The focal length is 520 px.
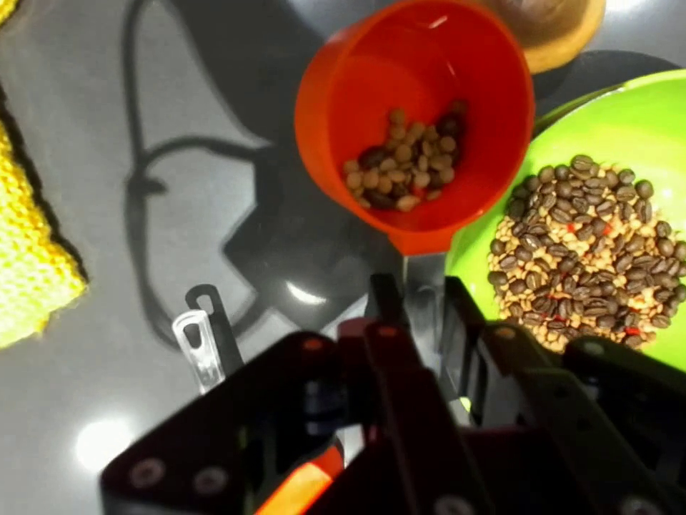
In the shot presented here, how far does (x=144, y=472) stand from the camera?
0.081 metres

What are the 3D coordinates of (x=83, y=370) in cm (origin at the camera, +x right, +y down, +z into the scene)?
(-16.3, 7.1, 32.3)

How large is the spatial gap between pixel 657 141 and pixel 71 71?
31.3 cm

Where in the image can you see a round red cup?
[406, 89]

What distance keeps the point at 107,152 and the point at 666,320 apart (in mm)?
328

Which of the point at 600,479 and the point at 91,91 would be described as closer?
the point at 600,479

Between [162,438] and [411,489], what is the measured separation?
0.043 meters

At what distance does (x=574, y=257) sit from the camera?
292 mm

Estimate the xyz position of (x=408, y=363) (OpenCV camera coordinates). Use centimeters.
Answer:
(1.4, 2.3, 11.3)

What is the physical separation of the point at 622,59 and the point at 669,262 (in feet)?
0.375

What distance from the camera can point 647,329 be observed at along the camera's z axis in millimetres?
302

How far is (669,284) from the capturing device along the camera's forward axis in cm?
29.8

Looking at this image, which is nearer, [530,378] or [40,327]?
[530,378]

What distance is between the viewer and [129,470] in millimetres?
81

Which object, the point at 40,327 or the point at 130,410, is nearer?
the point at 40,327

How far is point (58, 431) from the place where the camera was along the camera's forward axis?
1.088ft

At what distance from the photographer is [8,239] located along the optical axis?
27.2 centimetres

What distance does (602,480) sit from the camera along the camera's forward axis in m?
0.075
